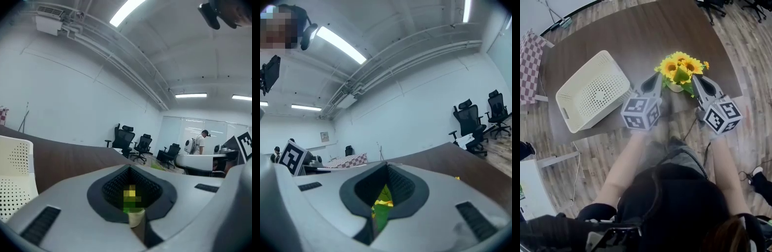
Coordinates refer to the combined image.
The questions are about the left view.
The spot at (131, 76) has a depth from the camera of 2.0 metres.
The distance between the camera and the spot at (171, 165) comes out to 2.7 metres.
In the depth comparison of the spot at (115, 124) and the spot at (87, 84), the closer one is the spot at (87, 84).
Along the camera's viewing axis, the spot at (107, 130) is 2.3 metres out.
